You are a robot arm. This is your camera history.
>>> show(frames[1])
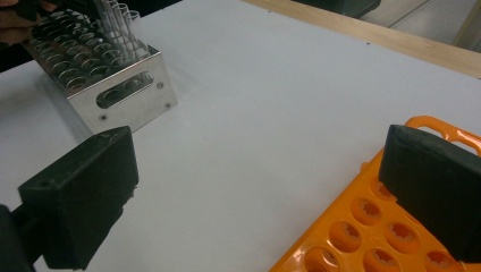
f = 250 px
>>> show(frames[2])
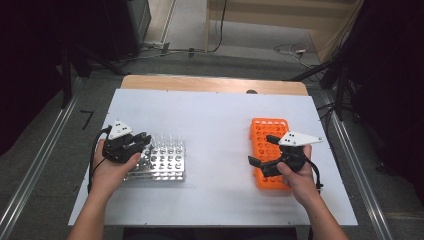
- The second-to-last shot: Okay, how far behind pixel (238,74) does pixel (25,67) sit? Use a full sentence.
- Compared with pixel (238,74), pixel (25,67) is farther from the lens by 2.7 in.
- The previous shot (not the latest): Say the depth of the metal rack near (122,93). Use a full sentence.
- In camera coordinates, the metal rack near (122,93) has a depth of 10.3 in.
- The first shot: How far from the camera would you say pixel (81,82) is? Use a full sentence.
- Along the camera's viewing axis, pixel (81,82) is 9.4 in out.
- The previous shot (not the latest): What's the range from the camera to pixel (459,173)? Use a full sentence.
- The z-distance from the camera to pixel (459,173) is 2.4 in.
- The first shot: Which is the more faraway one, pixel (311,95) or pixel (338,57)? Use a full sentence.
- In terms of distance to the camera, between pixel (311,95) and pixel (338,57) the larger belongs to pixel (338,57).
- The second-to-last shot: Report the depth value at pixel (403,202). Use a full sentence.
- In camera coordinates, pixel (403,202) has a depth of 3.1 in.
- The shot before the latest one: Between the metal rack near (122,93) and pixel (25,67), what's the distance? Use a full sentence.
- A straight line from the metal rack near (122,93) to pixel (25,67) would be 11.5 in long.
